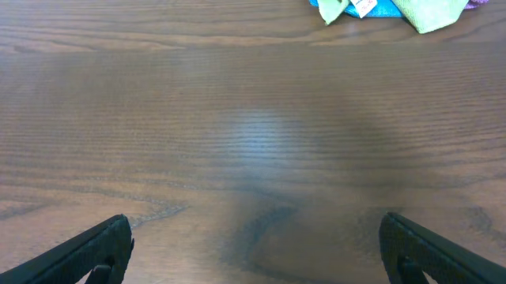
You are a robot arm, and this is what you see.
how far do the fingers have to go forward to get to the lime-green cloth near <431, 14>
about 22.7 centimeters
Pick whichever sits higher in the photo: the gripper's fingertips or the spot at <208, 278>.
the gripper's fingertips
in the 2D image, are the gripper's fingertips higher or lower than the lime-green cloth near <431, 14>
lower
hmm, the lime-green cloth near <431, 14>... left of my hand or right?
right
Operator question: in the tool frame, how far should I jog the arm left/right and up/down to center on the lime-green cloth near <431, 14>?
18.8 centimeters right, then 8.1 centimeters up
